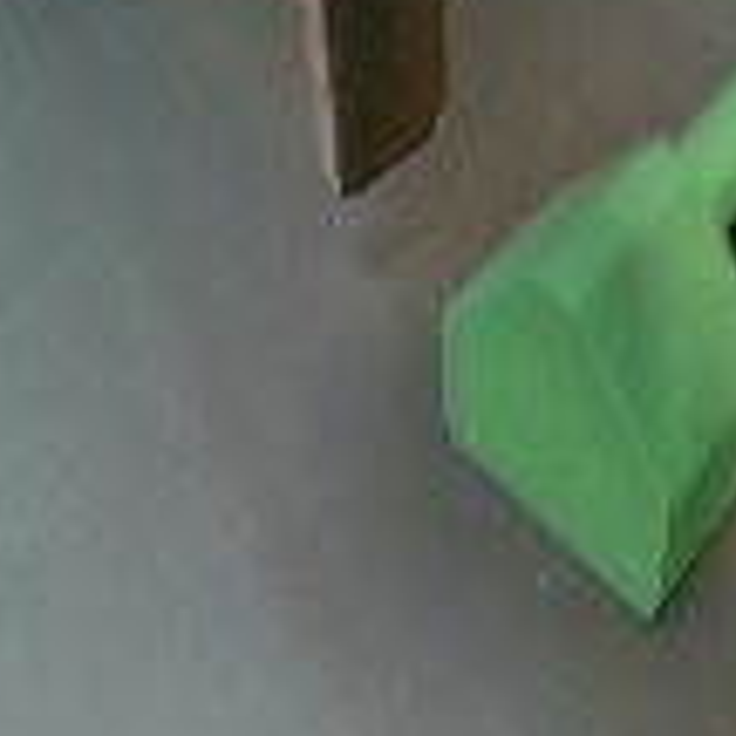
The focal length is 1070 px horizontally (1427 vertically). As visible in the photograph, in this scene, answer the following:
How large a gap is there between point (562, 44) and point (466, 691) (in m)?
0.105

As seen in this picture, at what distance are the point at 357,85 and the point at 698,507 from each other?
6.3 cm

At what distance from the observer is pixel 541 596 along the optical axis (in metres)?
0.150

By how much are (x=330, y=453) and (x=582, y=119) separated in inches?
2.75

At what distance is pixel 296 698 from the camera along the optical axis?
14.8cm

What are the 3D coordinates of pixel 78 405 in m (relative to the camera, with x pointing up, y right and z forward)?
(-0.005, -0.046, 0.180)

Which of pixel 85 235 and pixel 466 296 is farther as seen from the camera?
pixel 85 235

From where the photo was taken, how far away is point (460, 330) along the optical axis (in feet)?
0.487

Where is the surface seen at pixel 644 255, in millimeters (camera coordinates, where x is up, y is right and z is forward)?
(10, 34, 131)

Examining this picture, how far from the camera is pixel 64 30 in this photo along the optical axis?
0.749 feet

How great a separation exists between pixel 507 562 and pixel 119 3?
0.419 feet

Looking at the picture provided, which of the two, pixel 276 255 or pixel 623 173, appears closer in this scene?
pixel 623 173

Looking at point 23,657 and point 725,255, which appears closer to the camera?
point 725,255

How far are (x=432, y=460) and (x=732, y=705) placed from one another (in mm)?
53

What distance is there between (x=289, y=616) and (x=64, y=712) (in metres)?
0.032

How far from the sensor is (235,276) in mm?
190

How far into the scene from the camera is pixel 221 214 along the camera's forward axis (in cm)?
19.7

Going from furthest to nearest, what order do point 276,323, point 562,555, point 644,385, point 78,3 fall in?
point 78,3, point 276,323, point 562,555, point 644,385

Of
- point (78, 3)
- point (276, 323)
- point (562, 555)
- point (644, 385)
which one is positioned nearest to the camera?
point (644, 385)

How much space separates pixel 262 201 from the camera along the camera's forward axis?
0.198 meters

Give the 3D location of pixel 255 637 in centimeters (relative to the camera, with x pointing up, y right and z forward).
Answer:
(-2.9, -1.6, 15.4)

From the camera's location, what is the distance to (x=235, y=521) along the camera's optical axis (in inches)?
6.48

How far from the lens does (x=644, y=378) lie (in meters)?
0.130
